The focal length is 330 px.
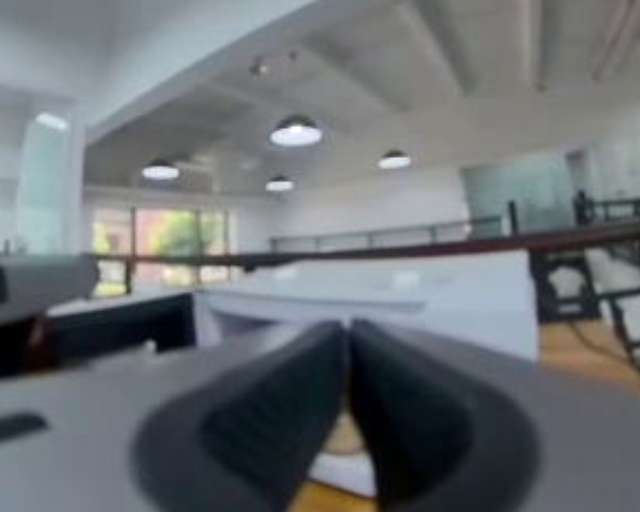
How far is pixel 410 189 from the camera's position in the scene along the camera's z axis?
191.56 inches

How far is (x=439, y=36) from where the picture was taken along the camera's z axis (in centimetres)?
323.9

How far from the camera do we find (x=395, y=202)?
496.8cm

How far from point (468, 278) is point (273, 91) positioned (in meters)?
4.634

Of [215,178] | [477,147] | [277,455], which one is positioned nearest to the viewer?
[277,455]

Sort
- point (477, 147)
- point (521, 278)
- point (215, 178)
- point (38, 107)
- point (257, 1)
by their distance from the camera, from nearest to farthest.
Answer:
point (521, 278)
point (257, 1)
point (38, 107)
point (477, 147)
point (215, 178)

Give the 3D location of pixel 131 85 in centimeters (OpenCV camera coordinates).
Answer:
(-147.4, -121.6, 214.6)

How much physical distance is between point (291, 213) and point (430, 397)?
5.495 m

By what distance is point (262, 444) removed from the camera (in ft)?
0.268

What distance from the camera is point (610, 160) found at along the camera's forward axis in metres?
3.532

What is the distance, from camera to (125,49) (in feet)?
7.469

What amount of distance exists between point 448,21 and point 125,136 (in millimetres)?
5134

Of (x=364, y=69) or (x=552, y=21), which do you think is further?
(x=364, y=69)

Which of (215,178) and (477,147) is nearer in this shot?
(477,147)

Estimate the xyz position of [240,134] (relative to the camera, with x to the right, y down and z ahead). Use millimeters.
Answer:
(-1346, -1956, 5184)

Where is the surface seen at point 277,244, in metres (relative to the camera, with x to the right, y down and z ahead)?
(-0.682, -0.168, 5.485)

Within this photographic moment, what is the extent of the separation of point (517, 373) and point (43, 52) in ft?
11.827

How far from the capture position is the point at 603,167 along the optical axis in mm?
3599

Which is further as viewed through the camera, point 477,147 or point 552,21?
point 477,147

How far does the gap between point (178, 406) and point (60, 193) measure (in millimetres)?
3258

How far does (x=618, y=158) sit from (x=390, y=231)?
11.434 feet

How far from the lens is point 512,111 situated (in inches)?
161.08

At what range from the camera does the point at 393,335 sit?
102 mm
